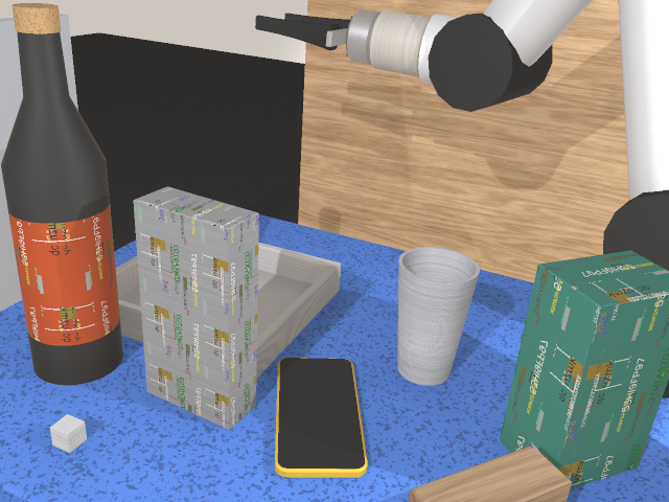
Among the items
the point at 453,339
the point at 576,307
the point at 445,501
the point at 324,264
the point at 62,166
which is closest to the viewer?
the point at 445,501

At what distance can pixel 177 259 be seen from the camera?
0.486 meters

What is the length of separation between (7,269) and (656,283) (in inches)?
34.00

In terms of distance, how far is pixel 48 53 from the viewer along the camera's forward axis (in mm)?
471

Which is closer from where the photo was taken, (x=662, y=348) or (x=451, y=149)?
(x=662, y=348)

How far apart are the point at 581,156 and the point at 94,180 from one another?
764 mm

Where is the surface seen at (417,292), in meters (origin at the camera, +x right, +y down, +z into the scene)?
(0.069, 0.034, 0.551)

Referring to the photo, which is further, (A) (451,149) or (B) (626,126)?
(A) (451,149)

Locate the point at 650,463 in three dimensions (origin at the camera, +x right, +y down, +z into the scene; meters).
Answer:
(0.249, 0.168, 0.522)

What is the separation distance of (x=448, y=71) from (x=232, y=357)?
0.387 metres

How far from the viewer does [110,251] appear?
0.548 m

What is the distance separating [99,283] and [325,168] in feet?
2.357

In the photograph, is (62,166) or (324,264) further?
(324,264)

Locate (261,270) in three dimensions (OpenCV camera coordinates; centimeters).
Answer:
(-8.4, 2.2, 76.8)

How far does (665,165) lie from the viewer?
55.0 centimetres

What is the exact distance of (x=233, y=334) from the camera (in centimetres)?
49.3

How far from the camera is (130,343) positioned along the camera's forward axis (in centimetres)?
62.5

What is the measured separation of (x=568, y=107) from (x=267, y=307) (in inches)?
23.24

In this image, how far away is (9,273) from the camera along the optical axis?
0.969 m

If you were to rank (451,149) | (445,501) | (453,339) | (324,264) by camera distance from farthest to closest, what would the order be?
(451,149) → (324,264) → (453,339) → (445,501)

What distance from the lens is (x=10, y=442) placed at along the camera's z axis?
0.498m

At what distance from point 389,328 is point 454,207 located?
1.663 feet

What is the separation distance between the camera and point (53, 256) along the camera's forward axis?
0.511 m
